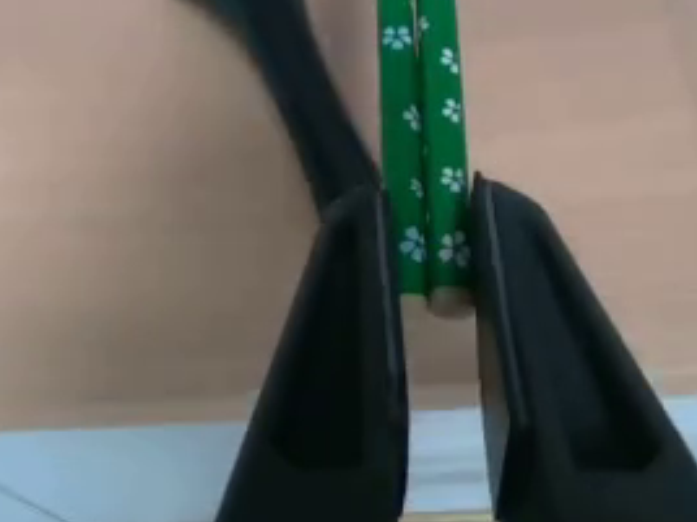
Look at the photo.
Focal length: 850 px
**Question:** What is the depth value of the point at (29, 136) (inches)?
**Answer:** 10.9 in

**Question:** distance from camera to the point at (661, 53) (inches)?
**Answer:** 10.8 in

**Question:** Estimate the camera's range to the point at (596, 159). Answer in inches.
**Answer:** 10.0 in

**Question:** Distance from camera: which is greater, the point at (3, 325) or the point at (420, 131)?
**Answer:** The point at (3, 325)

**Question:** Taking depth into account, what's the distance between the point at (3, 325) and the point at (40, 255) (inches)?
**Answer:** 0.9 in

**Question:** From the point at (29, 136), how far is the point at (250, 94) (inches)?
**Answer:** 2.9 in

